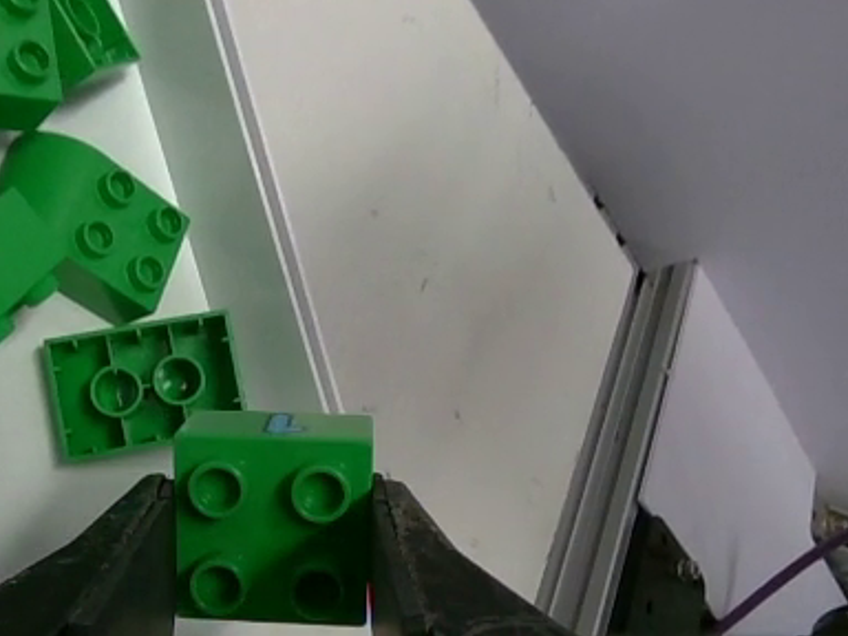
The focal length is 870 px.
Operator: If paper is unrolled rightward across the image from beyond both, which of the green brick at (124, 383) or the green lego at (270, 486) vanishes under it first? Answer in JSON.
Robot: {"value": "the green brick"}
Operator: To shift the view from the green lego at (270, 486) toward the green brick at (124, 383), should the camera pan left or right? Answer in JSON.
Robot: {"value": "left"}
